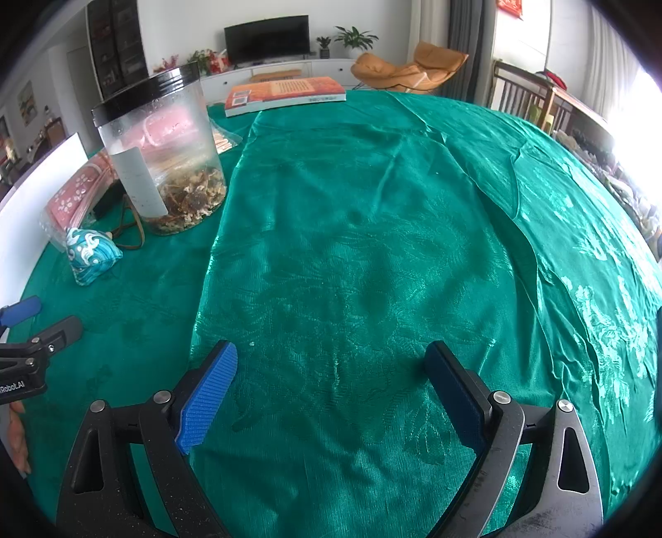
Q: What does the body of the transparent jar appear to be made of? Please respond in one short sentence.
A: The body of the jar appears to be made of clear plastic.
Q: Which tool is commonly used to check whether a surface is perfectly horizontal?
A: A spirit level
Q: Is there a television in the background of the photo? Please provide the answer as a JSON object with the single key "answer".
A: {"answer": "yes"}
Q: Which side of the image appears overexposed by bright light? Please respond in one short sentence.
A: The right side of the image appears overexposed.
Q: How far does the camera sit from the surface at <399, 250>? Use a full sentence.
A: The surface at <399, 250> is at a depth of 0.156 m.
